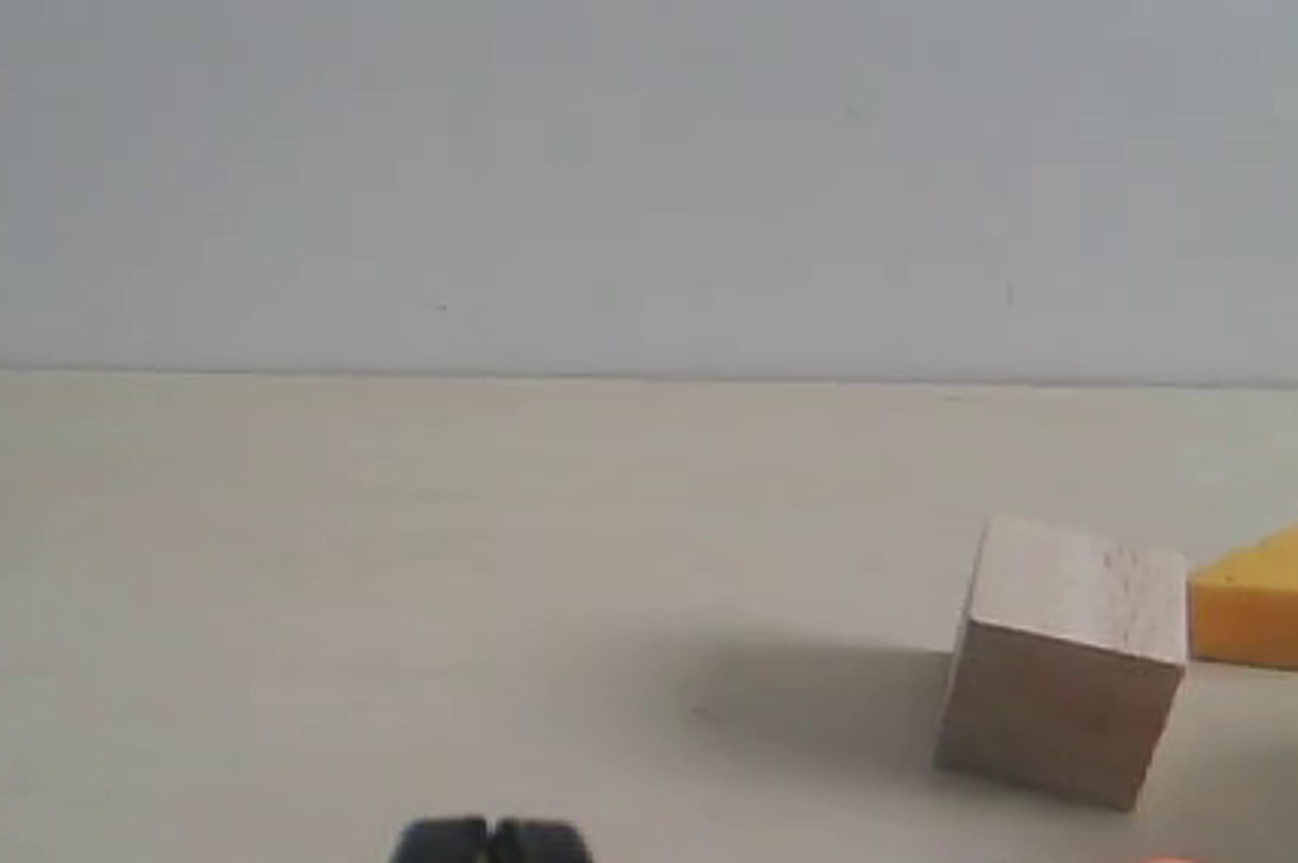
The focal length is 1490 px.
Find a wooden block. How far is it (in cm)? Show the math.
Location: (1065, 670)
Endpoints: (1040, 788), (1097, 539)
Apparent size = sqrt((1097 - 1040)**2 + (788 - 539)**2) = 255 px
True size ~ 8.1 cm
Distance = focal length * true size / apparent size = 1490 * 8.1 / 255 = 47.3 cm
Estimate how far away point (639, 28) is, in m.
0.593
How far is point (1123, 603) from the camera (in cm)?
45.6
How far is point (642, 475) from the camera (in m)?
0.619
